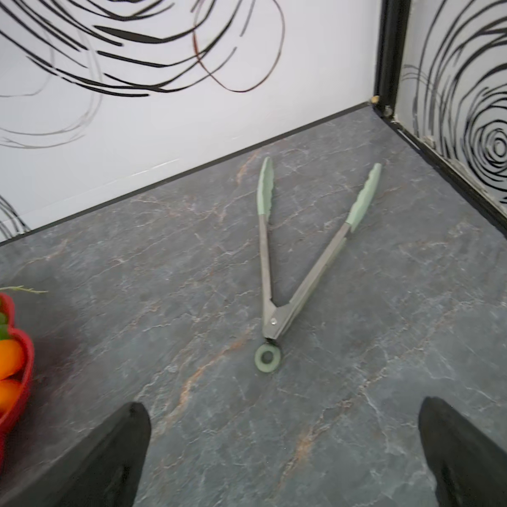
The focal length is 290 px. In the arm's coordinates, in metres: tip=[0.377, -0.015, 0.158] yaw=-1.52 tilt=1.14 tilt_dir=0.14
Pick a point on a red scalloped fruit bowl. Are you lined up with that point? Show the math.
Red scalloped fruit bowl: pixel (14, 331)
Spot straight below the gripper: (325, 458)
Offset right in the picture ≈ -0.271 m
Offset up in the picture ≈ 0.087 m
Picture right, in the arm's axes = (cos(yaw), sin(yaw)) = (cos(-1.52), sin(-1.52)) = (0.051, -0.999)
Picture up, in the arm's axes = (-sin(yaw), cos(yaw)) = (0.999, 0.051)
Move = offset right × picture right + offset up × picture up = -0.271 × (0.051, -0.999) + 0.087 × (0.999, 0.051) = (0.073, 0.275) m
Goal = tip + move = (0.377, -0.015) + (0.073, 0.275) = (0.450, 0.260) m
Distance to move = √(0.073² + 0.275²) = 0.285 m
Lined up (within 0.02 m)? 0.285 ≥ 0.02, so no
